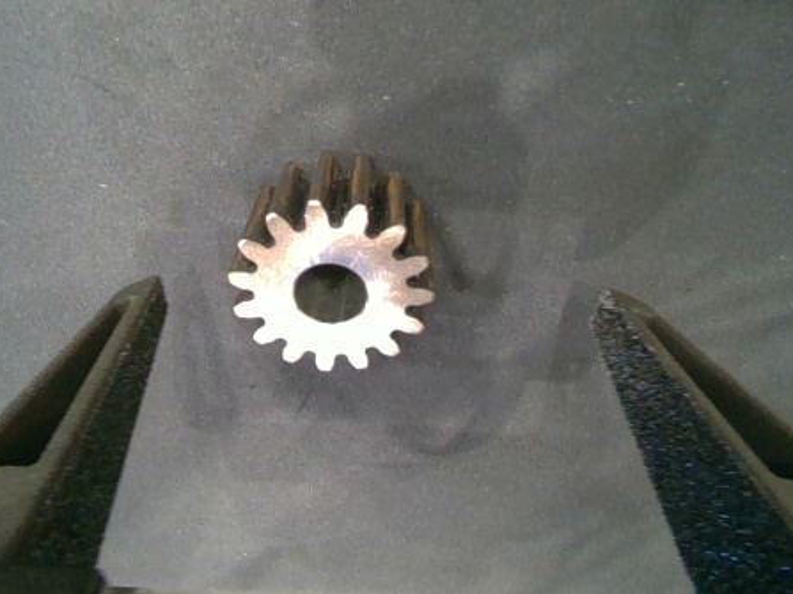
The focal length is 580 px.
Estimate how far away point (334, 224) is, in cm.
11.2
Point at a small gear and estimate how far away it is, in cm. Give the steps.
Position in the image: (334, 277)
Edges: (229, 276), (424, 251)
Apparent span = sqrt((424 - 229)^2 + (276 - 251)^2) = 197 px
Physical span ≈ 3.9 cm
Depth = focal length * physical span / apparent span = 580 * 3.9 / 197 = 11.5 cm
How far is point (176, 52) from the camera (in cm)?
11.4
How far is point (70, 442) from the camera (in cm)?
7.8
